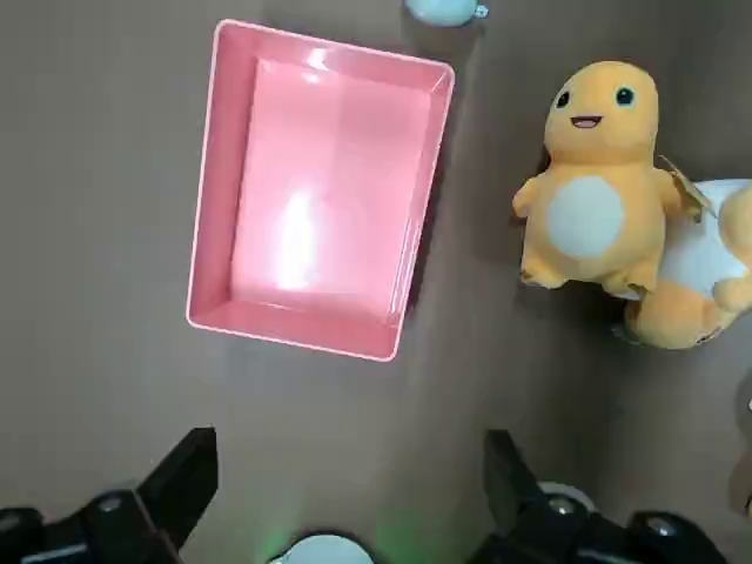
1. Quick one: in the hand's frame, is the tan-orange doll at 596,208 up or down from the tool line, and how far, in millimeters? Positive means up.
+92
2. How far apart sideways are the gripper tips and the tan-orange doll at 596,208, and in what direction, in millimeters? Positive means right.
+225
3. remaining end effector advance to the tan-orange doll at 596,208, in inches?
12.8
